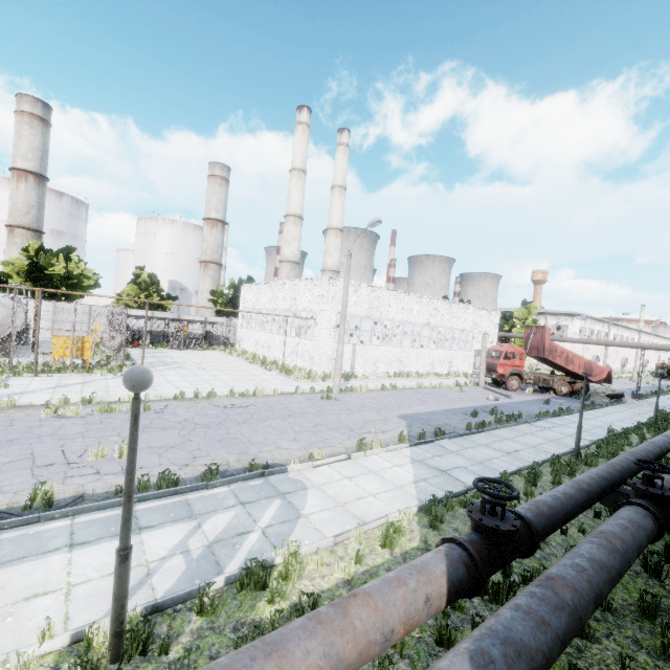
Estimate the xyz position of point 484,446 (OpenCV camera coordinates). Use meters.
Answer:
(5.88, 4.39, 13.20)

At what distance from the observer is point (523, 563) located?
6.39 m

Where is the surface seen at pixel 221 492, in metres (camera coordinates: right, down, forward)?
(-2.67, 3.70, 7.86)

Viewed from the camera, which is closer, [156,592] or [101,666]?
[101,666]

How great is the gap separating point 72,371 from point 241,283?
2912 centimetres

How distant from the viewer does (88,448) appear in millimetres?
9500

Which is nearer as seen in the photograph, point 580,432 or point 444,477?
point 444,477

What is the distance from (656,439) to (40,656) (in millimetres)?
16802

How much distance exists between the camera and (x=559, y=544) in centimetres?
712

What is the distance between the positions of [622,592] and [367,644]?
18.4ft

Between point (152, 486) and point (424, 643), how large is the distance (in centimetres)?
612

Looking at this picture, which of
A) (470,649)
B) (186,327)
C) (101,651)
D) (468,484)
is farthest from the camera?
(186,327)

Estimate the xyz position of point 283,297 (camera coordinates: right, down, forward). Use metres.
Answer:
(-4.94, -3.54, 31.91)

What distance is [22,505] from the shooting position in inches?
259

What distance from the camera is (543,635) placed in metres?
3.43

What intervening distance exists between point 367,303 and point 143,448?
71.0 feet

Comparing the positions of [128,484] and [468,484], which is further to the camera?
[468,484]

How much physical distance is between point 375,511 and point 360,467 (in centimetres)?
247

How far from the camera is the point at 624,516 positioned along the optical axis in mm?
5965

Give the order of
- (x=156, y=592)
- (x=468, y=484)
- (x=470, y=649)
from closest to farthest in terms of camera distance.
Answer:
(x=470, y=649) < (x=156, y=592) < (x=468, y=484)

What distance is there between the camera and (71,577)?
16.6 feet

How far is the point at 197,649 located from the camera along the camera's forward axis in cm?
415

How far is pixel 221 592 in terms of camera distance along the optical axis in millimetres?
5051
